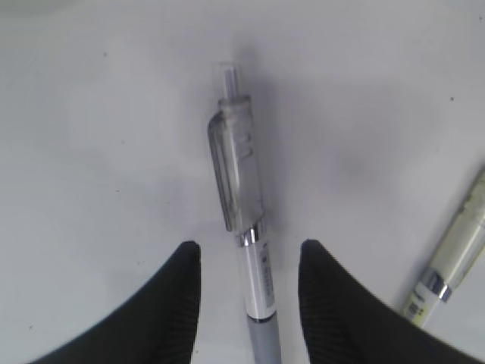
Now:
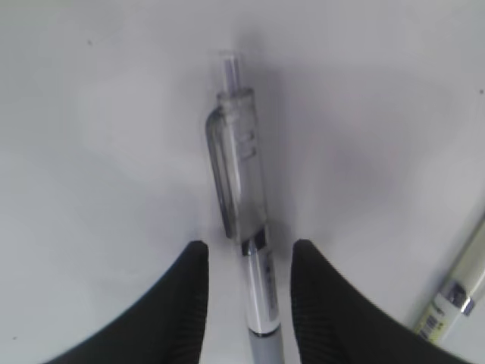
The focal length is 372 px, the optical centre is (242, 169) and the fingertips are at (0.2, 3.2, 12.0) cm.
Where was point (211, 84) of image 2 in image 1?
[212, 92]
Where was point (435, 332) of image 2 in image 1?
[416, 318]
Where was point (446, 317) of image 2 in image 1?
[426, 303]
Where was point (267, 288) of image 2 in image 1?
[264, 277]
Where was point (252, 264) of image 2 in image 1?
[250, 255]
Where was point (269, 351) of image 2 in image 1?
[266, 336]
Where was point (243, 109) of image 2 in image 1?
[241, 114]
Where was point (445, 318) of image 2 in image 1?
[425, 305]
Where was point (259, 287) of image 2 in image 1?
[256, 276]
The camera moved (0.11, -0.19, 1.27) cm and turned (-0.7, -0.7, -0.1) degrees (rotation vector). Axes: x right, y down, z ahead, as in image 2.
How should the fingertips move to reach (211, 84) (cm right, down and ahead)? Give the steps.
Same point in image 1: (212, 92)
Lens distortion: small
With the camera's turn undone = (212, 92) rotated by (0.7, 0.7, 0.1) degrees = (217, 87)
Disparity in x = 217 - 211 = 6 px, too small to triangulate
Estimated depth ≈ 10.9 cm
Right of the camera = (x - centre x) * depth / focal length = (211 - 242) * 10.9 / 372 = -0.9 cm
Down from the camera = (y - centre y) * depth / focal length = (84 - 169) * 10.9 / 372 = -2.5 cm
Offset = (right, down, depth) - fingertips = (-0.9, -2.5, 10.9) - (0.2, 3.2, 12.0) = (-1.1, -5.7, -1.1) cm
Would the fingertips close on that exact spot? no
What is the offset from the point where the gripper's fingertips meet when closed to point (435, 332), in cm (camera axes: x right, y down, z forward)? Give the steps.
Same point in image 1: (416, 318)
Lens distortion: small
With the camera's turn undone = (416, 318) rotated by (0.7, 0.7, 0.1) degrees = (420, 314)
Disparity in y = 314 - 332 = -18 px
Pixels from centre = 314 - 169 = 145 px
Depth = (focal length * move down - pixels from centre * move ahead) / disparity = (372 * (-0.19) - 145 * 1.27) / (-18) = (-70.68 - 184.15) / (-18) = -254.83 / (-18) = 14.2 cm
Right of the camera = (x - centre x) * depth / focal length = (435 - 242) * 14.2 / 372 = 7.4 cm
Down from the camera = (y - centre y) * depth / focal length = (332 - 169) * 14.2 / 372 = 6.2 cm
Offset = (right, down, depth) - fingertips = (7.4, 6.2, 14.2) - (0.2, 3.2, 12.0) = (7.2, 3.0, 2.2) cm
Would the fingertips close on that exact spot? no
